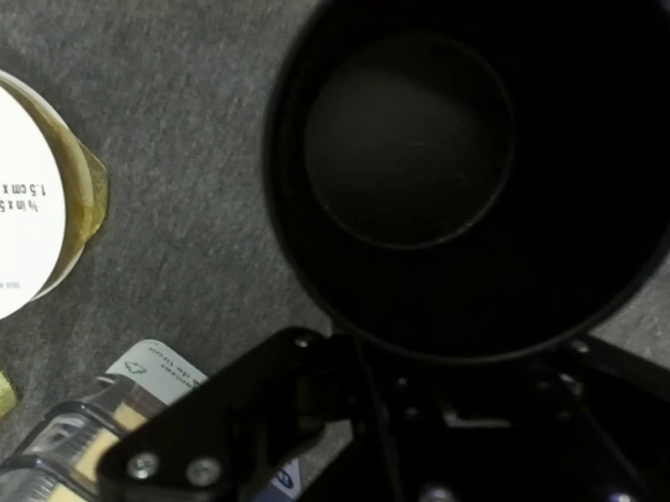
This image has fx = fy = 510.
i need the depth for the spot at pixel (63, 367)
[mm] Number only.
223
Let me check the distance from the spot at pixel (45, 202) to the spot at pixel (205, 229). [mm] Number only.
59
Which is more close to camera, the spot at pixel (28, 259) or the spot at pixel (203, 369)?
spot at pixel (28, 259)
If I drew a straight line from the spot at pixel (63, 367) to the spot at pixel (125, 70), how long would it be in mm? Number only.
131
